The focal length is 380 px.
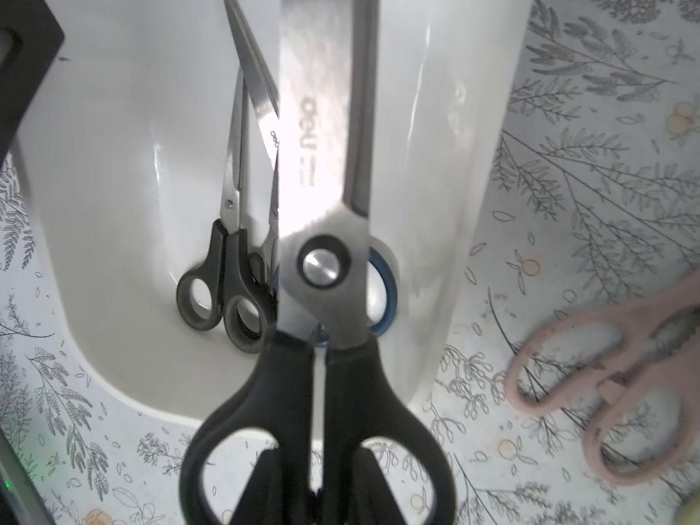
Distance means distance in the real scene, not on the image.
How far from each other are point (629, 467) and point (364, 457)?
190 millimetres

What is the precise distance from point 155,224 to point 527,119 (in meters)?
0.21

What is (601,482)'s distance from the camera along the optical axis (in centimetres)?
20.0

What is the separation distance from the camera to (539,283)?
21.0cm

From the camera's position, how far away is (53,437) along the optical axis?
0.25m

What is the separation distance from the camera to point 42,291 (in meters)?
0.26

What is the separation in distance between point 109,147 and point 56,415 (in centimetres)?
20.0

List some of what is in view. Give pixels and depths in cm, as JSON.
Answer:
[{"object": "storage box", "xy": [143, 94], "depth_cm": 17.2}]

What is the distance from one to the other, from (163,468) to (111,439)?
0.144ft

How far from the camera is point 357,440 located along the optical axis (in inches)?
3.00

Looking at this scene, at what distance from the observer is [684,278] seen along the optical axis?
198mm

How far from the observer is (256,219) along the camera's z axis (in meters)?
0.20

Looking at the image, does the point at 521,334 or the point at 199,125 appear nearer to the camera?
the point at 199,125

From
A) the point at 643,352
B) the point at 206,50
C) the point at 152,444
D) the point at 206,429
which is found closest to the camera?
the point at 206,429

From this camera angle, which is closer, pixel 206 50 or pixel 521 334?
pixel 206 50

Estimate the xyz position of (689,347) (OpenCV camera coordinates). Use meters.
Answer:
(0.157, 0.037, 0.192)

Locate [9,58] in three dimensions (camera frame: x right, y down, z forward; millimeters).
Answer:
(-108, -60, 108)

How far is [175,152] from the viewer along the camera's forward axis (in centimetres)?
18.9
